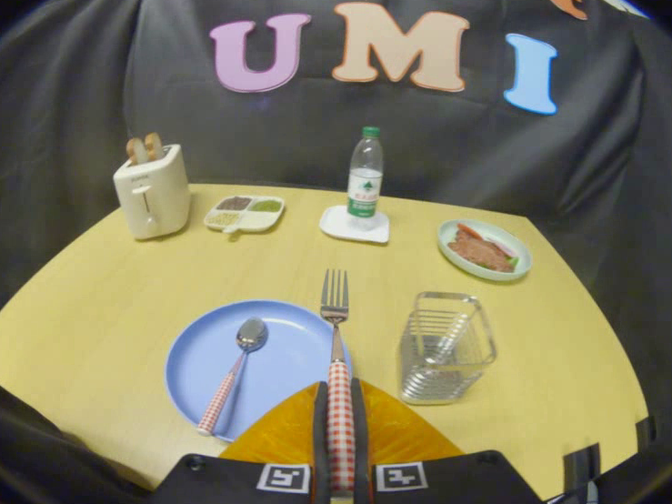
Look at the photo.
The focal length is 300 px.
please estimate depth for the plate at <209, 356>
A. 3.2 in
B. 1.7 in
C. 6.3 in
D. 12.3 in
D
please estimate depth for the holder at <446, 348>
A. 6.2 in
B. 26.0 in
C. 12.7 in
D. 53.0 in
C
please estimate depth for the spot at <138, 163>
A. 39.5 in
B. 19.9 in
B
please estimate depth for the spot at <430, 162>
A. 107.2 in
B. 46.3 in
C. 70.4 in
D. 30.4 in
D
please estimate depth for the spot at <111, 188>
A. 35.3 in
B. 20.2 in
A
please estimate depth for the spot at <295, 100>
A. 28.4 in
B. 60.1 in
A
